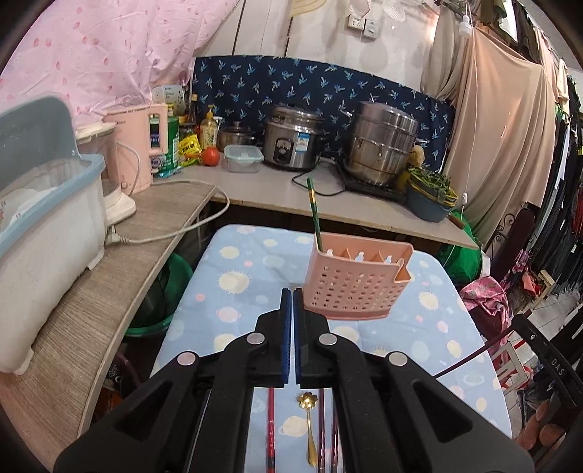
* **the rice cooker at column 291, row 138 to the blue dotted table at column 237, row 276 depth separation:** 36.6 centimetres
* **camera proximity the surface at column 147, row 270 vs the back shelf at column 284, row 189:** the surface at column 147, row 270
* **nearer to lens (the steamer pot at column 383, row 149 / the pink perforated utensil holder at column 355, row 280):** the pink perforated utensil holder
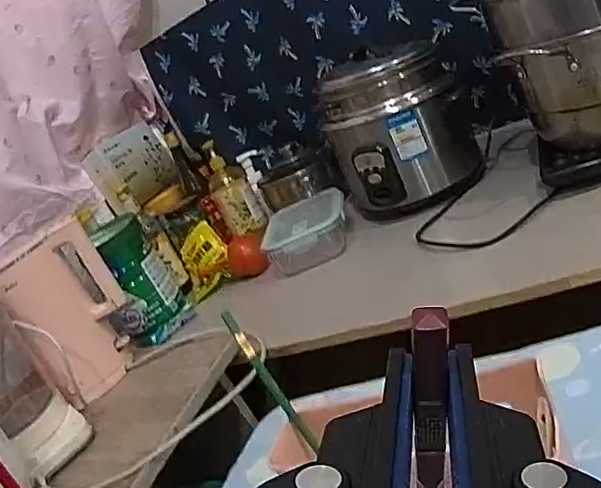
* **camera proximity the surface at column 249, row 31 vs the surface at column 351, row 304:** the surface at column 351, row 304
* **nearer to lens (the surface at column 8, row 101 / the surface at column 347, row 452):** the surface at column 347, row 452
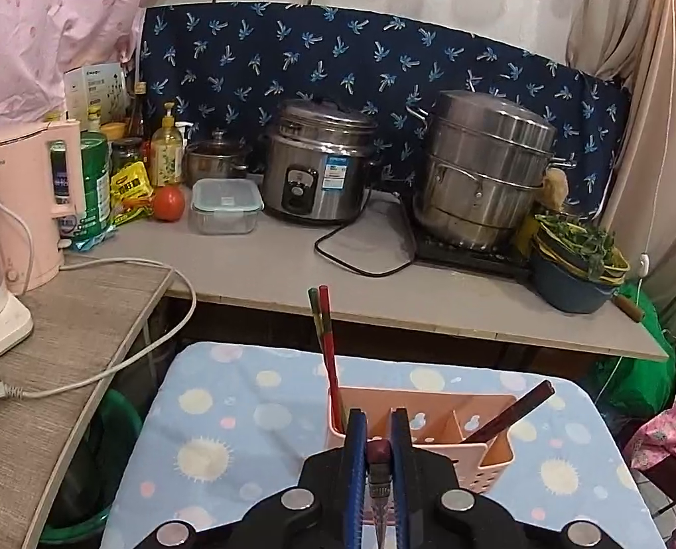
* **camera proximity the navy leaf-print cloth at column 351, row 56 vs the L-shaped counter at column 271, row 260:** the L-shaped counter
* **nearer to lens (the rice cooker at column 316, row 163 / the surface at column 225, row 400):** the surface at column 225, row 400
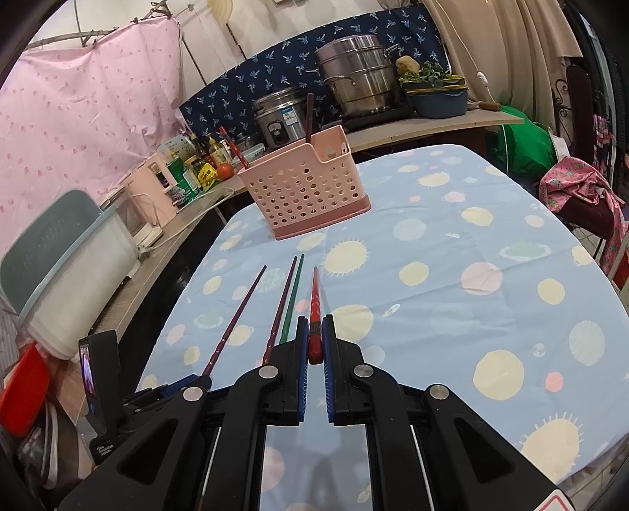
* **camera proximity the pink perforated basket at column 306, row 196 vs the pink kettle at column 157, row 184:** the pink perforated basket
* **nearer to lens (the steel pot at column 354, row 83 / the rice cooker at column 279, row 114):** the steel pot
